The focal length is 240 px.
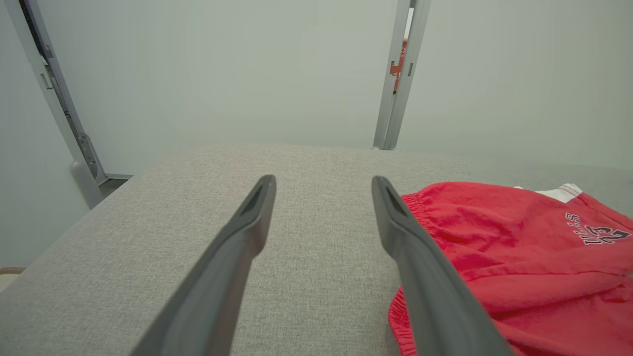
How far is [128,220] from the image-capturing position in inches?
11.01

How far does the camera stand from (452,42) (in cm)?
63.6

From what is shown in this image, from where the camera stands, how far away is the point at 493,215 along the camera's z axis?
0.820 feet

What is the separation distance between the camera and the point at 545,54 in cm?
63.7

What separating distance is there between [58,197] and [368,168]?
743 millimetres

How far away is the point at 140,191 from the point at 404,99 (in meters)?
0.683

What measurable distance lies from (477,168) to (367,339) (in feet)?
1.200

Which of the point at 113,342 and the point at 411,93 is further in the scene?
the point at 411,93

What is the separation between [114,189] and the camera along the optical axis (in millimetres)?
878

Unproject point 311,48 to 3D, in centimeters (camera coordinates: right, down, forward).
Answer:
(-1.6, -33.2, 65.6)

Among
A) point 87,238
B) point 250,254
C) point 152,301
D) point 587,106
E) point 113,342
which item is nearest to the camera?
point 250,254

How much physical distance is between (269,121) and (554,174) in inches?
27.39

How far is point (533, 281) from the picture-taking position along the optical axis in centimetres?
18.7

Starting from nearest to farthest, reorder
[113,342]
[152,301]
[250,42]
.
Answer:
[113,342] → [152,301] → [250,42]

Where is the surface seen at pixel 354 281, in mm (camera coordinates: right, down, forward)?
(34, 102, 219)

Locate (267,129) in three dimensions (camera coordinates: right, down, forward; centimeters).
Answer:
(-15.9, -13.1, 77.4)

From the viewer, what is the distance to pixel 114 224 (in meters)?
0.277

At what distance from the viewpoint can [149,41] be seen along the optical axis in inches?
25.67

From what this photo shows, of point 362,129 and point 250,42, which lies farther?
point 362,129

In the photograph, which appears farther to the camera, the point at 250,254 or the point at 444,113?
the point at 444,113

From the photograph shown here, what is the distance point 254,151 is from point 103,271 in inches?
10.80

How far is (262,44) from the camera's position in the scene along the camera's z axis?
652 millimetres

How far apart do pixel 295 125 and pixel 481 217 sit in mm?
601
